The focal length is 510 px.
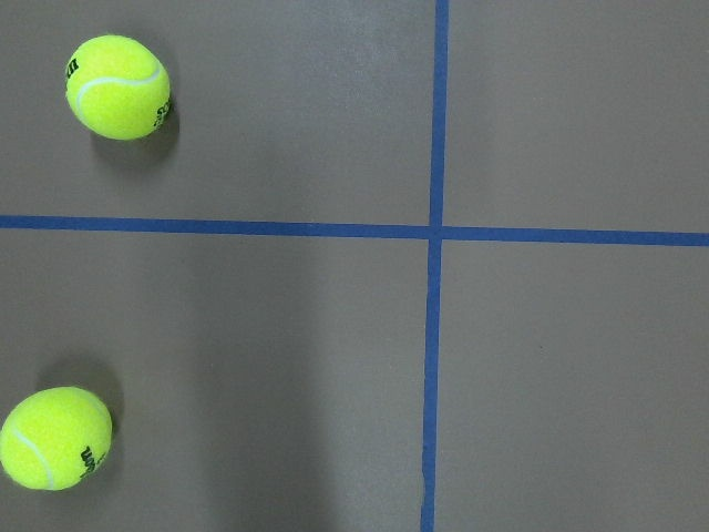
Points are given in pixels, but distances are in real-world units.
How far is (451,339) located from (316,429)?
124mm

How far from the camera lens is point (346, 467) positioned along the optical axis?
389mm

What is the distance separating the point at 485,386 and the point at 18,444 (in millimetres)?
322

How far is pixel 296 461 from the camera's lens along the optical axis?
39.0cm

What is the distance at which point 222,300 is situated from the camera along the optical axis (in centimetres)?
39.2

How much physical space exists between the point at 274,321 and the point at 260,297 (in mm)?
21

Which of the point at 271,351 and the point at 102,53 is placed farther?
the point at 271,351

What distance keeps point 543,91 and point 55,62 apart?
0.38m

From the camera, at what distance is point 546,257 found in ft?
1.28

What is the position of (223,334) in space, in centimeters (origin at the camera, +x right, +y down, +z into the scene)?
(-10.1, 5.4, 39.1)

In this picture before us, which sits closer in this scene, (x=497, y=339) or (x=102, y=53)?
(x=102, y=53)

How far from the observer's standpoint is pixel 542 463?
38.8cm

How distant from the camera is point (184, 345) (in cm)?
39.1

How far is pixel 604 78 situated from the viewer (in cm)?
39.0

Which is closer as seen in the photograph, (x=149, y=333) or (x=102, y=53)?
(x=102, y=53)

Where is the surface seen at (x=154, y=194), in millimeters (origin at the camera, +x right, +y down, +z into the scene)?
(-154, -53, 393)

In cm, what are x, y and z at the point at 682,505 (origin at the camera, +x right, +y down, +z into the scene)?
(25.0, 18.4, 38.6)

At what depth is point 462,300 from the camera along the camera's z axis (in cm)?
39.0

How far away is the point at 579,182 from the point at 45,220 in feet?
1.35

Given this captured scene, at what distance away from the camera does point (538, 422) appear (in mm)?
388

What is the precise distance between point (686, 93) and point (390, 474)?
0.37 metres
